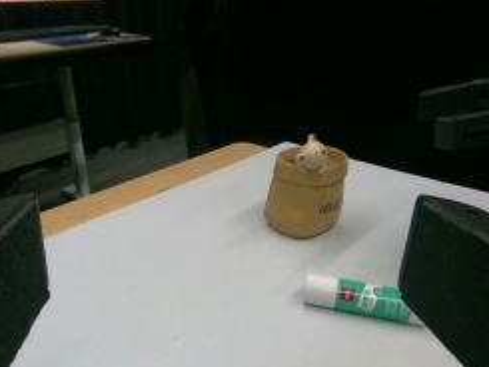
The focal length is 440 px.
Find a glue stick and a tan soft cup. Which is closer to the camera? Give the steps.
Glue stick: pixel (354, 296), depth ≈ 34.5 cm
Tan soft cup: pixel (304, 204), depth ≈ 44.1 cm
Compare the depths: 34.5 < 44.1
Closer to the camera: glue stick
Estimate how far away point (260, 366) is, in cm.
31.0
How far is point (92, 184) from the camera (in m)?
2.172
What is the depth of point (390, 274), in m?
0.402
